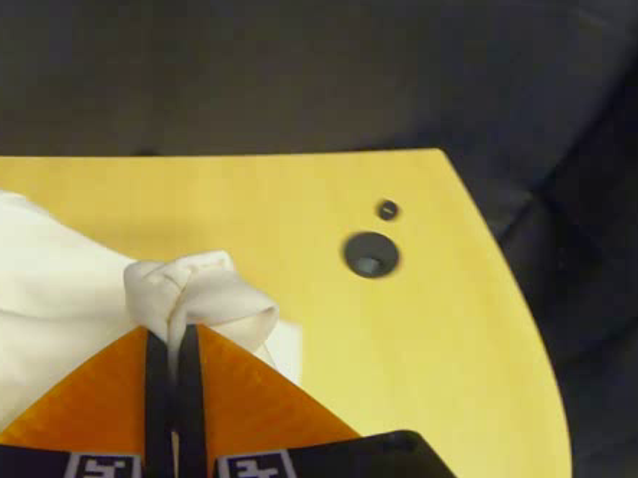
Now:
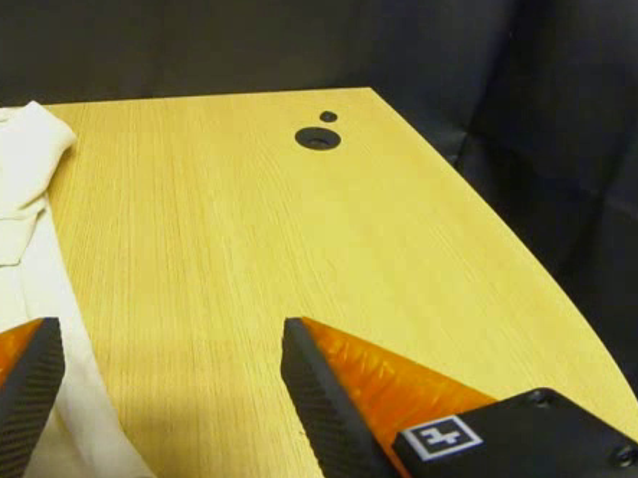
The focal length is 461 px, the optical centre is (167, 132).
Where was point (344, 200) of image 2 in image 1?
[385, 383]
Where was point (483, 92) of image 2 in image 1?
[566, 155]
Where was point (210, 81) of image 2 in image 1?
[233, 139]
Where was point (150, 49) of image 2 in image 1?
[149, 104]
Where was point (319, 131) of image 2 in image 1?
[370, 242]
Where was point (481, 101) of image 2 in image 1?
[562, 164]
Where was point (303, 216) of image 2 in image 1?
hidden
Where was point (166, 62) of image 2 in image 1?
[172, 119]
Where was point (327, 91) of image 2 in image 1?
[385, 154]
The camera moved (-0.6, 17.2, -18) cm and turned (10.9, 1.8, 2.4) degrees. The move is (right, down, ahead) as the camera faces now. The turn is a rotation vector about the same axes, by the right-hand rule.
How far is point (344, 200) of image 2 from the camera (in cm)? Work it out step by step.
In image 1: (385, 383)
Lens distortion: too large to triangulate
Depth by eye ~ 40.1 cm
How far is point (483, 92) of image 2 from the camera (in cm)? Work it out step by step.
In image 1: (566, 155)
Lens distortion: too large to triangulate
Depth by eye ~ 63.4 cm
